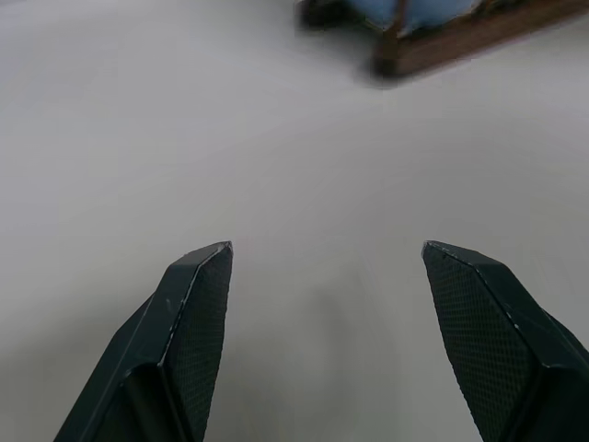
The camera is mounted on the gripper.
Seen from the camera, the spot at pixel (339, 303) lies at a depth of 12.4 cm.
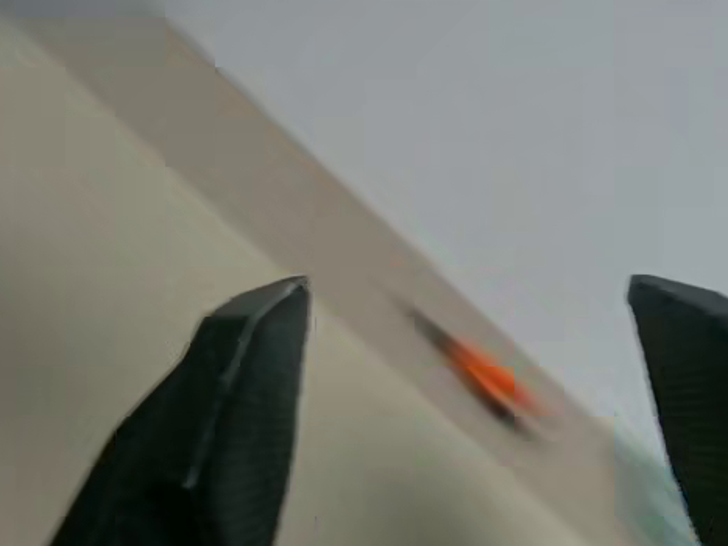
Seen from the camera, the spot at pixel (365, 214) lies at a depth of 72.3 cm.
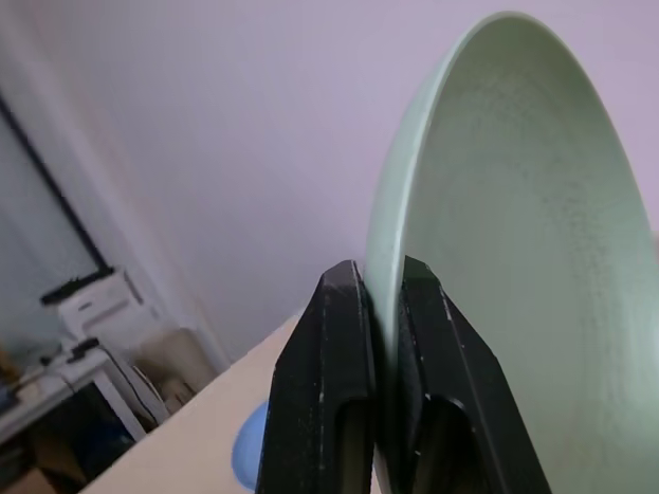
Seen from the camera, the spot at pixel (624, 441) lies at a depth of 16.2 cm.
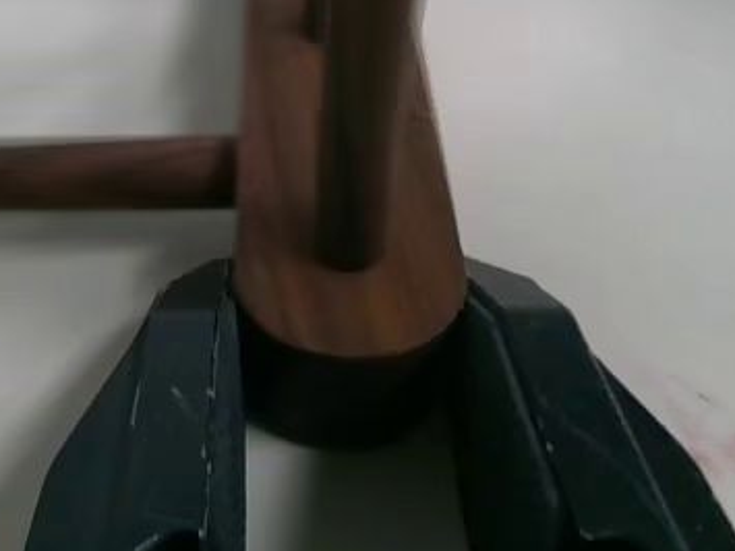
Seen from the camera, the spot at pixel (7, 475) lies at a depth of 9.0 cm.
